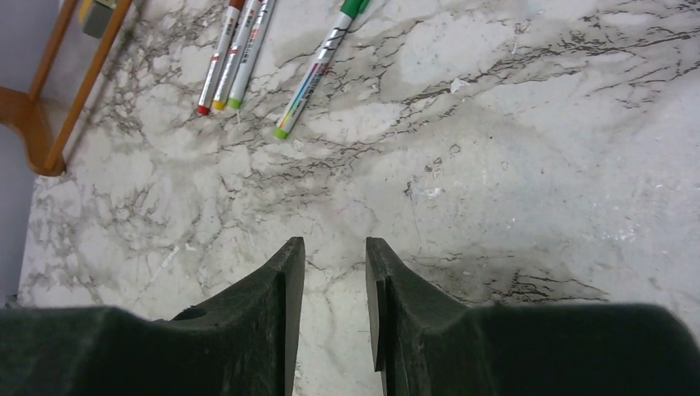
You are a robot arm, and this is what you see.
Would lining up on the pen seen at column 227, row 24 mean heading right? No
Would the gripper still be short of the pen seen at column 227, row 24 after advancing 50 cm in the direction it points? No
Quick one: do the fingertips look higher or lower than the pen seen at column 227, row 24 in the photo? Lower
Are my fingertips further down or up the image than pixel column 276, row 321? Up
